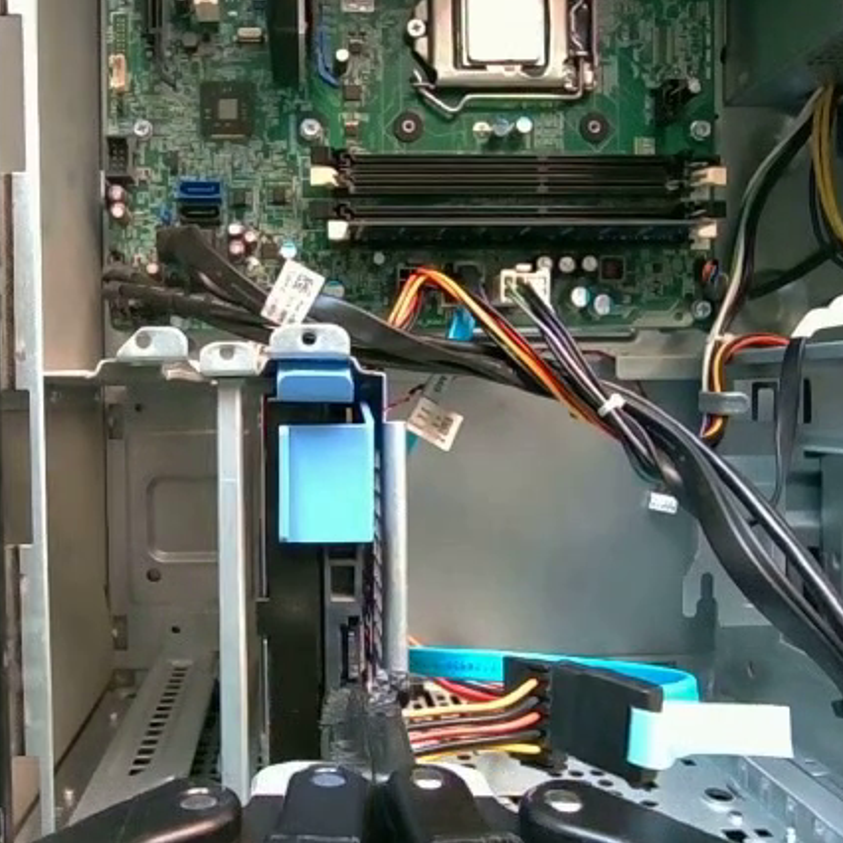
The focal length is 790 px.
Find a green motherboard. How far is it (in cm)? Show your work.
Location: (580, 42)
Endpoints: (107, 133), (713, 133)
Size in the image = 713 - 107 = 606 px
Actual size ≈ 24.1 cm
Distance = focal length * actual size / size in the image = 790 * 24.1 / 606 = 31.4 cm
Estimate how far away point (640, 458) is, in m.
0.260
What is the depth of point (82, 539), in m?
0.281
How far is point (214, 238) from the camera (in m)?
0.291
